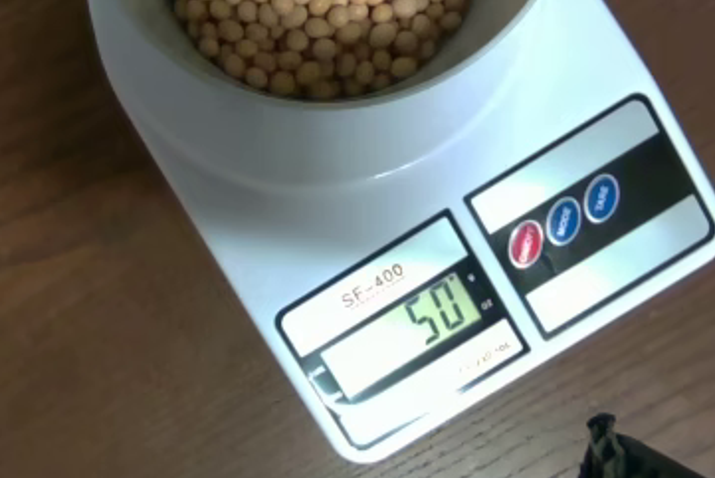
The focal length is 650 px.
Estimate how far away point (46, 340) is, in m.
0.237
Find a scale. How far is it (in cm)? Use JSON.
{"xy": [432, 270], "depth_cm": 21.0}
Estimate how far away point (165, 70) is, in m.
0.180
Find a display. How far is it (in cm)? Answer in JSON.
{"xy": [422, 322], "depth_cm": 21.1}
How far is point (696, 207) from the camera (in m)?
0.209
